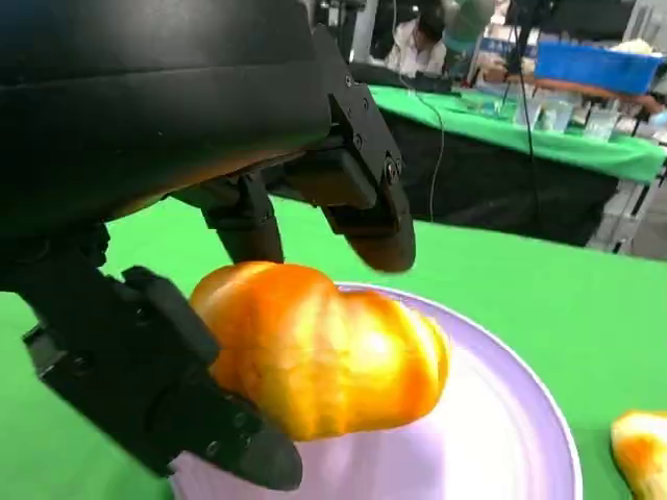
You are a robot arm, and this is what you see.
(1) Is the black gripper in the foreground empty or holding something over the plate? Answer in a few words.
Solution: Its fingers are around a bread-like item
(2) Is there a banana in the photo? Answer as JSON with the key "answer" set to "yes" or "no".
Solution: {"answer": "no"}
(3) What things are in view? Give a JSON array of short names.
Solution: ["black robot gripper", "orange-brown bread", "pale plate", "green tabletop", "blue bin", "clear cups", "person in the background"]
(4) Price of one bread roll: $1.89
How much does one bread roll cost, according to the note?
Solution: One bread roll costs $1.89.
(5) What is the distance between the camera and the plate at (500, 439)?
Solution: 210 mm
